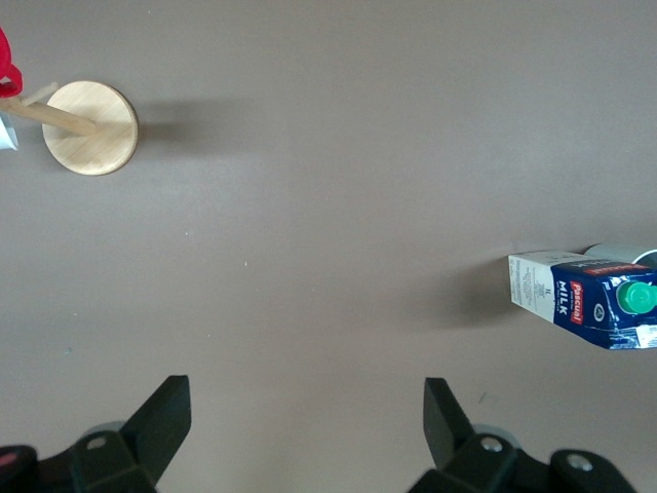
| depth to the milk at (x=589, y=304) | 407 mm |
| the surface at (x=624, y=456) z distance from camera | 618 mm |
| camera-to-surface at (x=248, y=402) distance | 597 mm |
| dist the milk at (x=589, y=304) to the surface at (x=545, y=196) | 211 mm |
